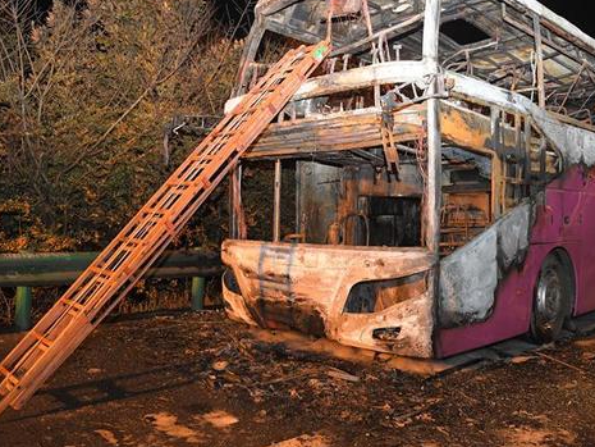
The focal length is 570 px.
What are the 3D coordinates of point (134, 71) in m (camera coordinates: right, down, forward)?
(-2.42, -2.28, 8.60)

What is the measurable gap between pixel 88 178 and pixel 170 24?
10.4 ft

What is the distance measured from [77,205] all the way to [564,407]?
656 centimetres

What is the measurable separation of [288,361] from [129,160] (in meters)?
4.10

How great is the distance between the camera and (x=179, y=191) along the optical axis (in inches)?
202

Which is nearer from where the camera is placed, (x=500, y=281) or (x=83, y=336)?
(x=83, y=336)

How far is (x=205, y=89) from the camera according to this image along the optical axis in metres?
9.79

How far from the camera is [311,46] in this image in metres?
5.94

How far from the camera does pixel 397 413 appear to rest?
4.25 metres

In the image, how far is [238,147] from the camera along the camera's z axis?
5191mm

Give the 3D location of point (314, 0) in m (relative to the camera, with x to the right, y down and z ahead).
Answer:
(0.19, -2.54, 6.45)

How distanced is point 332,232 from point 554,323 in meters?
2.87

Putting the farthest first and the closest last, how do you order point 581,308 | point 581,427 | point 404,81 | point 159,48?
point 159,48
point 581,308
point 404,81
point 581,427

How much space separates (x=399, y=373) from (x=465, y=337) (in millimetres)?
685

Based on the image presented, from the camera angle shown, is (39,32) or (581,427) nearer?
(581,427)

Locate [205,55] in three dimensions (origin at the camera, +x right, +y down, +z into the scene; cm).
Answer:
(-169, -309, 1053)

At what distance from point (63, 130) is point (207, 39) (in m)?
4.78

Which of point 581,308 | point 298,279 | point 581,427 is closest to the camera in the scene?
point 581,427

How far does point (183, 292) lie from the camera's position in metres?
9.11

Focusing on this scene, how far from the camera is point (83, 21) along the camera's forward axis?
8.46 meters

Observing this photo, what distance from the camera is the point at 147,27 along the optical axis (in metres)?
8.91

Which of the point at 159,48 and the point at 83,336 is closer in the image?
the point at 83,336

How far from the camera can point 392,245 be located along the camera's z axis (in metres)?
7.74
